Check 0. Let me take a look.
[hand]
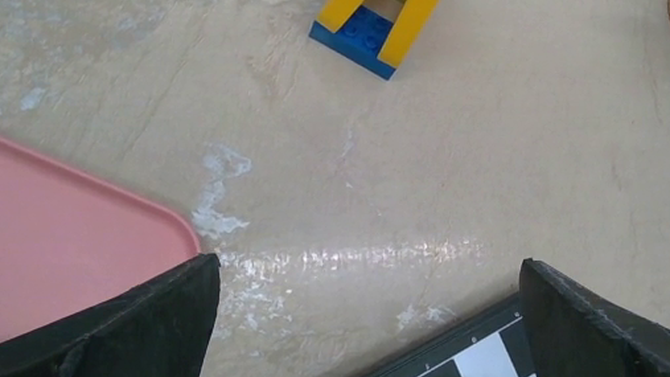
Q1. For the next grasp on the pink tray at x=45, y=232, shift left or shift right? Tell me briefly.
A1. Left, I think.

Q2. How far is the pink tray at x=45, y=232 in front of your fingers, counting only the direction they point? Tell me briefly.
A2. Around 0.088 m to go.

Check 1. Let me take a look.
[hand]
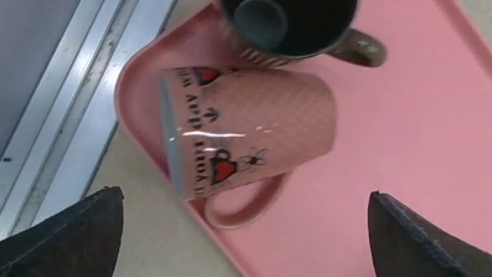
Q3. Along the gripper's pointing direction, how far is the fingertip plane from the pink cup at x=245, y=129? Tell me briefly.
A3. Still 0.074 m.

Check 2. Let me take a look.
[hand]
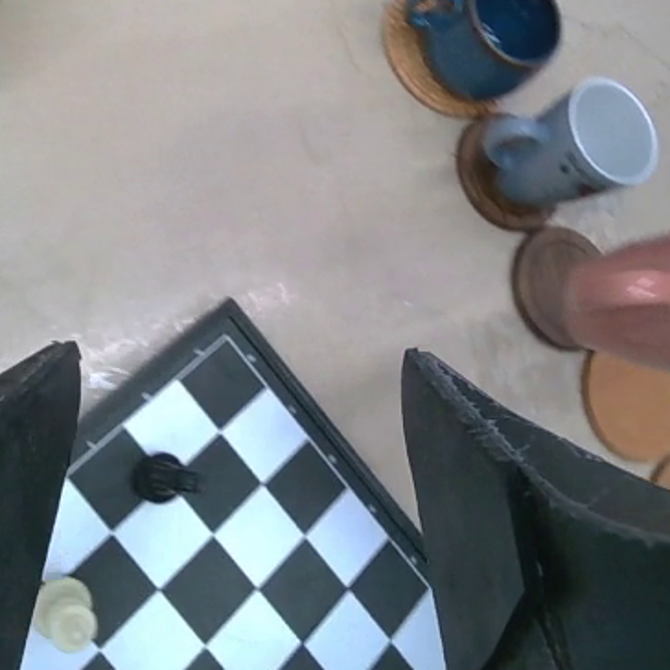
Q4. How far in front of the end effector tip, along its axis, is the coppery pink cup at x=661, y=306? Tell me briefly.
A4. 0.084 m.

